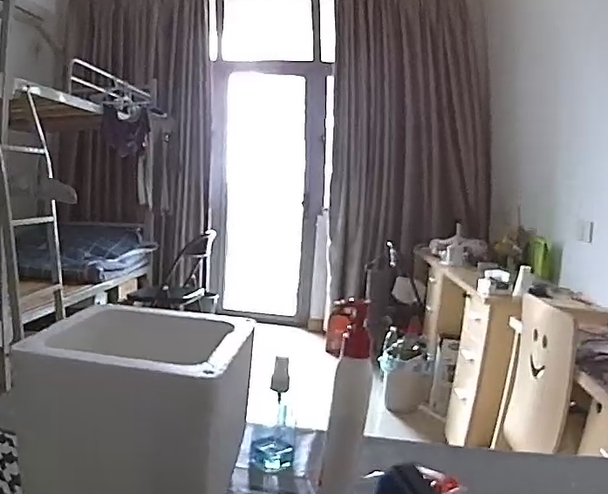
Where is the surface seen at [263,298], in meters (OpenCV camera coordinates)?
(-0.309, 0.391, 4.031)

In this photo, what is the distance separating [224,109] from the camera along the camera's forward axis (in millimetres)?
3944

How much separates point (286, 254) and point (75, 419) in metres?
3.66

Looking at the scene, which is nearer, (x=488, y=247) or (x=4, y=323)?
(x=4, y=323)

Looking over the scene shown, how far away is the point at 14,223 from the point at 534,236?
2.54 m

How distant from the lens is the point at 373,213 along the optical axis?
377.8cm

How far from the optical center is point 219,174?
3.92m

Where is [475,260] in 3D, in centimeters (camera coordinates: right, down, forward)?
(96.6, 5.2, 287.8)

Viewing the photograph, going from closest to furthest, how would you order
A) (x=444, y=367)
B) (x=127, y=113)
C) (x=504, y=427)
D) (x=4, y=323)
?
(x=504, y=427) < (x=4, y=323) < (x=444, y=367) < (x=127, y=113)

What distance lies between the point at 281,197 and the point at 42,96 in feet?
6.95

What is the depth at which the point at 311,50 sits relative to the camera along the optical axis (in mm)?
3900

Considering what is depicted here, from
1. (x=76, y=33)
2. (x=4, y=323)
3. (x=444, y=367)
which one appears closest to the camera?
(x=4, y=323)

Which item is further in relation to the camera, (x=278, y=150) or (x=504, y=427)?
(x=278, y=150)

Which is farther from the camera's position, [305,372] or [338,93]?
[338,93]

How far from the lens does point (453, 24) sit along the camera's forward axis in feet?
11.98

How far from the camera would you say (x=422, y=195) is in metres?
3.76

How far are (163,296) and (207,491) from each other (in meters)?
2.85

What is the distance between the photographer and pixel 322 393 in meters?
2.71

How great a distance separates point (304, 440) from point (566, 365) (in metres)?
0.71

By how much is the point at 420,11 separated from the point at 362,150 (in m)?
1.18

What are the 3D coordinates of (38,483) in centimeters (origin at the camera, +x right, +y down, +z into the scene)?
(-20.5, 18.9, 35.7)

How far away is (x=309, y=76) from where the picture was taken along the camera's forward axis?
389.4cm

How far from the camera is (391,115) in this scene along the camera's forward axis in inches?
147.06
